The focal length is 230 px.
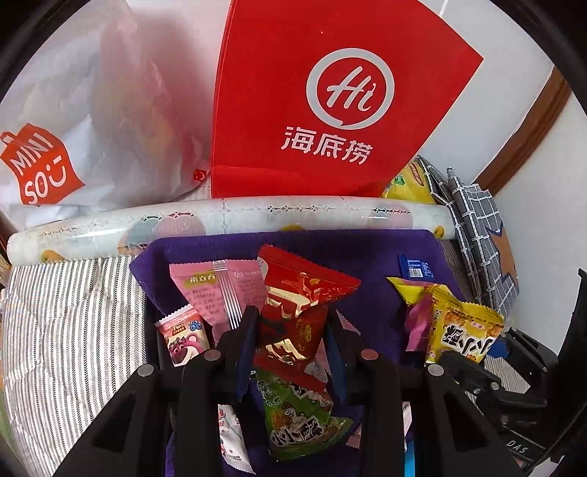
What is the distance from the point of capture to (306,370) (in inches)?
4.26

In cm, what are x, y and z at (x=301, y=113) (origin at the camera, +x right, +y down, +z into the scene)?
(1.0, -12.3, 16.9)

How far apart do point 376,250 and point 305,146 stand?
0.454 feet

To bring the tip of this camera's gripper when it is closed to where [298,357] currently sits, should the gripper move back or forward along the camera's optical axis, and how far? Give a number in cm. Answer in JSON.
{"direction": "back", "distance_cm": 2.6}

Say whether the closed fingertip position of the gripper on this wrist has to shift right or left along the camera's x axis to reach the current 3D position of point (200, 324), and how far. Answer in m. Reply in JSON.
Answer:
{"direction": "left", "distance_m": 0.059}

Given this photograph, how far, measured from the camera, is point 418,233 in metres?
0.260

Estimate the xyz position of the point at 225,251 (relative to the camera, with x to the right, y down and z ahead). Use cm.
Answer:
(-5.3, -0.3, 18.0)

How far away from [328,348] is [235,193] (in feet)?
0.632

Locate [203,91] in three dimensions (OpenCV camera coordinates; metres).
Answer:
(-0.105, -0.198, 0.206)

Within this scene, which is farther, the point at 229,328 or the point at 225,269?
the point at 225,269

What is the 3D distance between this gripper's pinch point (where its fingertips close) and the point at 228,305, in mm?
38

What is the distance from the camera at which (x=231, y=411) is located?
11.4 cm

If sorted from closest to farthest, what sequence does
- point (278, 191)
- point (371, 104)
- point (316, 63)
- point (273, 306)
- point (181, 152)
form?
point (273, 306), point (316, 63), point (371, 104), point (181, 152), point (278, 191)

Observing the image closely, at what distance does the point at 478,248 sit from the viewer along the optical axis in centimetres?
26.4

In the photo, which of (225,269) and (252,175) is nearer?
(225,269)

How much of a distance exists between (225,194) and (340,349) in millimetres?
207

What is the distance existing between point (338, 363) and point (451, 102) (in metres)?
0.262

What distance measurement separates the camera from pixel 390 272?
243 mm

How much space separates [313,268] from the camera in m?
0.113

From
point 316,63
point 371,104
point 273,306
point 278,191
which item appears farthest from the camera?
point 278,191

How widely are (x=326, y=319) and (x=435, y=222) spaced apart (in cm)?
28.3

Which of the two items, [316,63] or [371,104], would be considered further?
[371,104]

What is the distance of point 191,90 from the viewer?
7.83 inches

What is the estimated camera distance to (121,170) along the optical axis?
0.137 m

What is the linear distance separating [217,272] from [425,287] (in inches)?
7.31

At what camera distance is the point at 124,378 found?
0.407ft

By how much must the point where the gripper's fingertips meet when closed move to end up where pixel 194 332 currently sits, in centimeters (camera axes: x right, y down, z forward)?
(-6.3, 1.7, 0.2)
